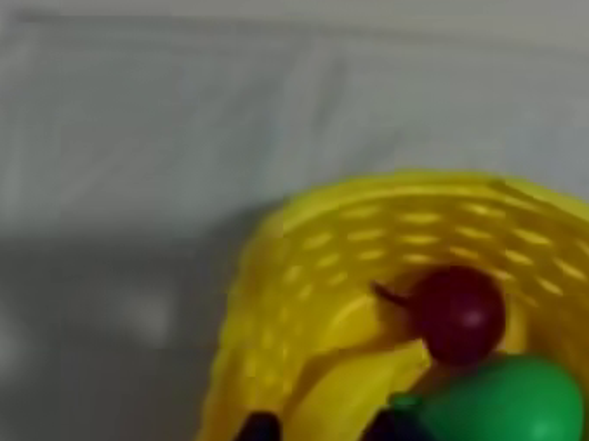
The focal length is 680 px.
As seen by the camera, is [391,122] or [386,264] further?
[391,122]

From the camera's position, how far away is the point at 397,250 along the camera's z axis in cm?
32.2

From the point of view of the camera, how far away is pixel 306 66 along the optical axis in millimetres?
427

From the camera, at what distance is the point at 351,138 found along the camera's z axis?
408 mm

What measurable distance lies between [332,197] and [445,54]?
192mm

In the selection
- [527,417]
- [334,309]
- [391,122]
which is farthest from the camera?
[391,122]

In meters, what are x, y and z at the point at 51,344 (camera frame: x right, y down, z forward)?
(-0.145, 0.073, 0.379)

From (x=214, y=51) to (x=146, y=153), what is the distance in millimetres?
83

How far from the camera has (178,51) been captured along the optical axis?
43.8 centimetres

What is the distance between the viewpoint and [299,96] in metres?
0.420

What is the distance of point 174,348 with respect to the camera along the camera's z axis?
14.71 inches

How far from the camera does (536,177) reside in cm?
39.0

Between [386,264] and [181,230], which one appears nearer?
[386,264]

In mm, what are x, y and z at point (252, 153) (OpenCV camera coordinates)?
(-25, -41, 409)

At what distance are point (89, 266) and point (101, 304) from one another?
25 millimetres

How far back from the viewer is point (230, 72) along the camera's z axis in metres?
0.430

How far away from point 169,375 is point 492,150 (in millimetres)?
234

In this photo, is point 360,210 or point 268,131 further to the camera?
point 268,131

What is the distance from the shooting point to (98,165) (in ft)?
1.358

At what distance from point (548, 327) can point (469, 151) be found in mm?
127

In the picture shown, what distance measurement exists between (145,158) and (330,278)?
158mm

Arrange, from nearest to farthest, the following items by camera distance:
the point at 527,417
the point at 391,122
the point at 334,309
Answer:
1. the point at 527,417
2. the point at 334,309
3. the point at 391,122

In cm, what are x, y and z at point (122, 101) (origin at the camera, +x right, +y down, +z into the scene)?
(-11.3, -7.8, 42.8)
